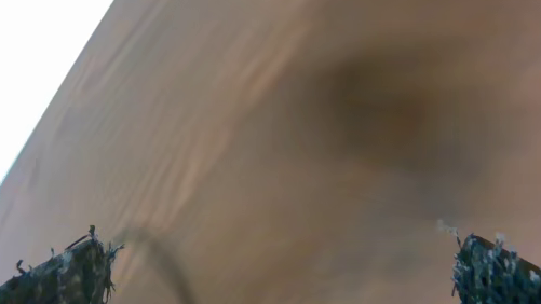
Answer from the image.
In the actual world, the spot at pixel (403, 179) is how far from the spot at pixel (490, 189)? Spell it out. five centimetres
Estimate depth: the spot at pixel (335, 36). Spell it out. twenty-eight centimetres
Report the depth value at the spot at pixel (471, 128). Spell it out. twenty-one centimetres
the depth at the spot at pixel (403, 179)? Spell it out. twenty-three centimetres
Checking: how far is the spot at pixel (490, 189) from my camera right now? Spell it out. twenty centimetres
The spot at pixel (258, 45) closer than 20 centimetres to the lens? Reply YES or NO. NO
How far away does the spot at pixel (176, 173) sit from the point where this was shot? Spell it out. thirty-four centimetres
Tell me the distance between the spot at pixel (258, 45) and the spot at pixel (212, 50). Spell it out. six centimetres
